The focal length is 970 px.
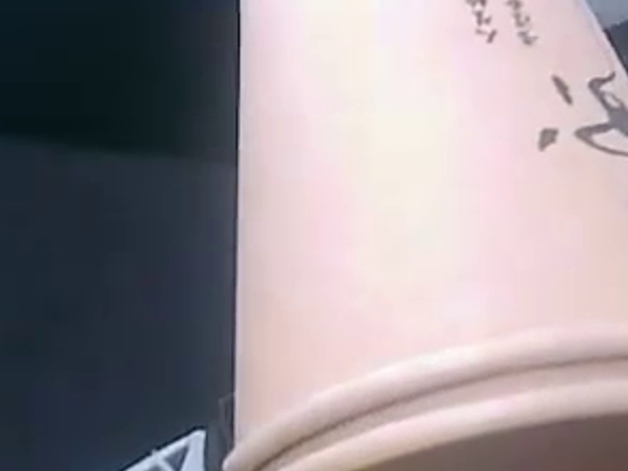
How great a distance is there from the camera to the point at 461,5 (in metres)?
0.142

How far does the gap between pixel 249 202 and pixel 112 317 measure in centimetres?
30.7

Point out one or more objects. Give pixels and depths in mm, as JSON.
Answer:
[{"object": "paper cup", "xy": [494, 202], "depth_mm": 117}]

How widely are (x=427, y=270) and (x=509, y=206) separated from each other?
0.013 meters

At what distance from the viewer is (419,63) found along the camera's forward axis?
13.5 centimetres

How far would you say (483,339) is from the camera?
0.342ft

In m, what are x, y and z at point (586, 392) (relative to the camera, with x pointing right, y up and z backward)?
(0.028, -0.016, -0.100)

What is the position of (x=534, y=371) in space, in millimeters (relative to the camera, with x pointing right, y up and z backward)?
(23, -14, -103)

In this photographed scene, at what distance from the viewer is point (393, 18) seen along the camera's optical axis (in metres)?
0.142

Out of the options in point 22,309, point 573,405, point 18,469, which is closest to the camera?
point 573,405

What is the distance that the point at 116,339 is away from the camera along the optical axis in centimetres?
42.8

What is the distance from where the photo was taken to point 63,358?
415 millimetres

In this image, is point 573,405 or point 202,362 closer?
point 573,405

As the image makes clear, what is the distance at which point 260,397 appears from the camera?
0.121m

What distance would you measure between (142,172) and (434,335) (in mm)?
432

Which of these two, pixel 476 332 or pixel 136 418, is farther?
pixel 136 418

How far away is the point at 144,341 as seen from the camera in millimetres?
429

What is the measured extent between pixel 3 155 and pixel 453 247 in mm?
444
